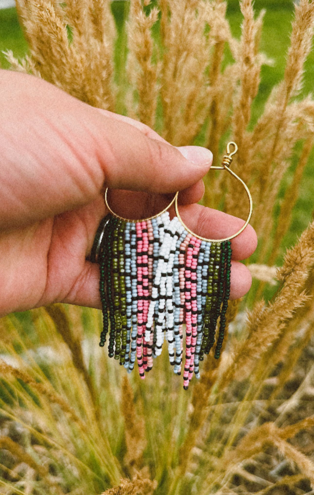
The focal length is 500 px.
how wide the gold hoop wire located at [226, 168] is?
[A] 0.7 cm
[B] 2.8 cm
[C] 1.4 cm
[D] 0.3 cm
[B]
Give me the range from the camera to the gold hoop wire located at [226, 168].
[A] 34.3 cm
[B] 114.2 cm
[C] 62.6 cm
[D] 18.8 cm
[D]
